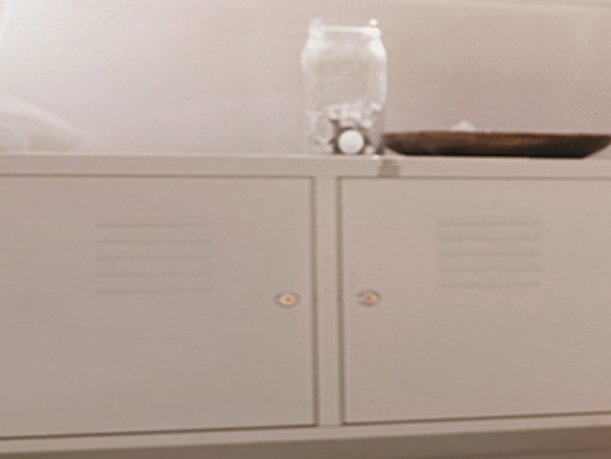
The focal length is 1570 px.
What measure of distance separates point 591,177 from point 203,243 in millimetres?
586

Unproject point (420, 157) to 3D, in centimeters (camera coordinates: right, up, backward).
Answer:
(17, 11, -240)

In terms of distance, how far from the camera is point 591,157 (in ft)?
8.27

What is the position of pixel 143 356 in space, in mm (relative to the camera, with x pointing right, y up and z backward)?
(-222, -179, -2296)

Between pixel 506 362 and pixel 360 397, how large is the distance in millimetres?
227

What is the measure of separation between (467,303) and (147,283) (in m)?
0.46

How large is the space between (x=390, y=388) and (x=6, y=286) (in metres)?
0.55

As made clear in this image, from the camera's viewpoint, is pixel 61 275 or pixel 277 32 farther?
pixel 277 32

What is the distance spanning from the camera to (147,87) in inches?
104

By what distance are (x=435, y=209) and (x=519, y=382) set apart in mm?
296

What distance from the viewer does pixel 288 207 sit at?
90.5 inches

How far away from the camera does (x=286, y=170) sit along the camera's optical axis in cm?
230

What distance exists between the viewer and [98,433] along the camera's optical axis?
7.57 ft

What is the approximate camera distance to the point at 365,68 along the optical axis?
2486 millimetres

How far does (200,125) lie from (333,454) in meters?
0.60

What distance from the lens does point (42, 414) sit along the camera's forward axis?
229 centimetres

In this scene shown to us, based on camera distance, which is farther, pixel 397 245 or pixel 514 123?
pixel 514 123

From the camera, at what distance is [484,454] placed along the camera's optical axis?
279 cm

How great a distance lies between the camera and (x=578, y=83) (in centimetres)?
282

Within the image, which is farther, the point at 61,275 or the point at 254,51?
the point at 254,51

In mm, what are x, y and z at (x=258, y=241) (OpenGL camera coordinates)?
(-64, -18, -2299)
